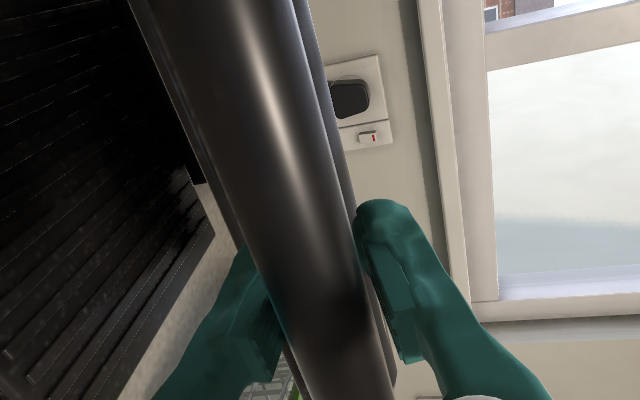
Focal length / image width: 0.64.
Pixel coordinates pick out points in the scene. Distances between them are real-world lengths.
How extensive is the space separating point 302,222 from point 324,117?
7.2 cm

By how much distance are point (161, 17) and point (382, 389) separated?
0.310 ft

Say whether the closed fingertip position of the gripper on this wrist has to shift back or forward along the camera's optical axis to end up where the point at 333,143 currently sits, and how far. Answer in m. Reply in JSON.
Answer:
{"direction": "forward", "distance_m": 0.022}

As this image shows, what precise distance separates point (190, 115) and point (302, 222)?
0.076 m

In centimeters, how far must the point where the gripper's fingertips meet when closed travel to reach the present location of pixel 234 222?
4.7

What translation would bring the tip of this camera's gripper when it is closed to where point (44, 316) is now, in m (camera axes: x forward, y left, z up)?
(0.087, 0.142, -0.046)

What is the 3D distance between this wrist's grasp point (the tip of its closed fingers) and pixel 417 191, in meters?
0.505

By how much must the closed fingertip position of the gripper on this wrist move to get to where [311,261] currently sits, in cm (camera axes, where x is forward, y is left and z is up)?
(-4.4, 0.5, 0.1)

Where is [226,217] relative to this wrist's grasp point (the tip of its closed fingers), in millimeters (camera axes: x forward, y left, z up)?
(30, 37, 6)

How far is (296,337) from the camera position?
0.091 meters

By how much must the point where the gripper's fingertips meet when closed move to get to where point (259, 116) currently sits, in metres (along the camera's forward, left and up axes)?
(-0.058, 0.013, 0.025)

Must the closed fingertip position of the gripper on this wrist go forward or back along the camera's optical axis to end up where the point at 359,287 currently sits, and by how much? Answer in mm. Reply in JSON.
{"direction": "back", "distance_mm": 32}

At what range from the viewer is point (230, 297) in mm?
102

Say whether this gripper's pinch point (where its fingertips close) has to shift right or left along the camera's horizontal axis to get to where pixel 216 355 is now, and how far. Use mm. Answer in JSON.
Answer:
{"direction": "left", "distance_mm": 25}

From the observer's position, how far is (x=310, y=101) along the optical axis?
0.229 ft

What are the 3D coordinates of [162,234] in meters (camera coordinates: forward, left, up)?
(0.313, 0.118, -0.026)

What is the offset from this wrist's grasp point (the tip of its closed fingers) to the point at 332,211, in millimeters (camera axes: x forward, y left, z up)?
(-44, 1, 10)

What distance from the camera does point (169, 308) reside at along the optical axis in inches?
12.19

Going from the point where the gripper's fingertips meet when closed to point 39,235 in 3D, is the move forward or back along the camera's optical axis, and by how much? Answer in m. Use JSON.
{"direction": "forward", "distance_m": 0.091}

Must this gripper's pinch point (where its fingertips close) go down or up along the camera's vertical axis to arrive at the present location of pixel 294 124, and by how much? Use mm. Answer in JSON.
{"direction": "up", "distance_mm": 24}
